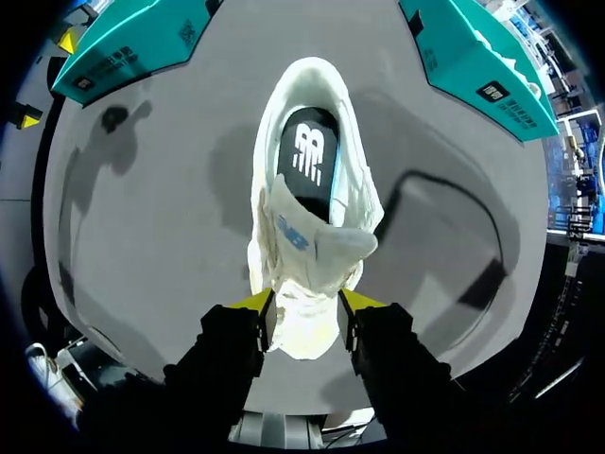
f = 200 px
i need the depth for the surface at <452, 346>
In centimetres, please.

It's about 25.7 cm away.

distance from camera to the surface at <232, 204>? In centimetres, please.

Somewhere near 22.5 cm.

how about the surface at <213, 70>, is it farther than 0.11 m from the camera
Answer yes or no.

Yes

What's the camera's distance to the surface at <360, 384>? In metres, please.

0.246 m.

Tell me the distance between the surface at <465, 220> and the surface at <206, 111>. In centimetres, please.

Around 41.4 cm, point to point.

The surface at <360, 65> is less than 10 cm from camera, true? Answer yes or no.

No

